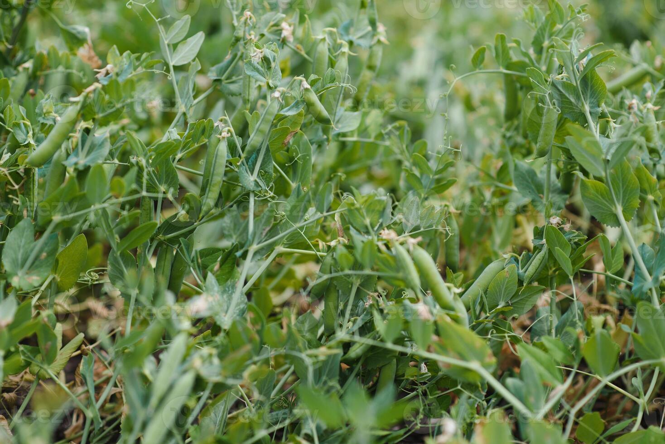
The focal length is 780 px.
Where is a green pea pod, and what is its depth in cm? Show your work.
Position in the image: (214, 176)
Opposite edges: (199, 219), (225, 132)
Apparent span = √((225 - 199)² + (219 - 132)²) = 91 px
Real span ≈ 6.6 cm
Distance from the camera = focal length × real span / apparent span = 780 × 6.6 / 91 = 56.6 cm
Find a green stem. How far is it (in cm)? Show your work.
Position in the image: (459, 364)
Opposite edges: (344, 335), (531, 412)
Apparent span = √((531 - 344)² + (412 - 335)²) = 202 px
Real span ≈ 12.3 cm
Distance from the camera = focal length × real span / apparent span = 780 × 12.3 / 202 = 47.5 cm
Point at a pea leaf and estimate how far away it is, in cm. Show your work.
Position in the image: (71, 263)
Opposite edges: (60, 290), (82, 234)
Apparent span = √((82 - 60)² + (290 - 234)²) = 60 px
Real span ≈ 4.3 cm
Distance from the camera = focal length × real span / apparent span = 780 × 4.3 / 60 = 55.9 cm
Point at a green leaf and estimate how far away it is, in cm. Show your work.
Position in the image: (605, 199)
Opposite edges: (589, 212), (636, 178)
Apparent span = √((636 - 589)² + (212 - 178)²) = 58 px
Real span ≈ 4.2 cm
Distance from the camera = focal length × real span / apparent span = 780 × 4.2 / 58 = 56.5 cm
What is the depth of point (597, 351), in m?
0.491
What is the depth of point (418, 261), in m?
0.520
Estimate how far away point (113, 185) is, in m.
0.520
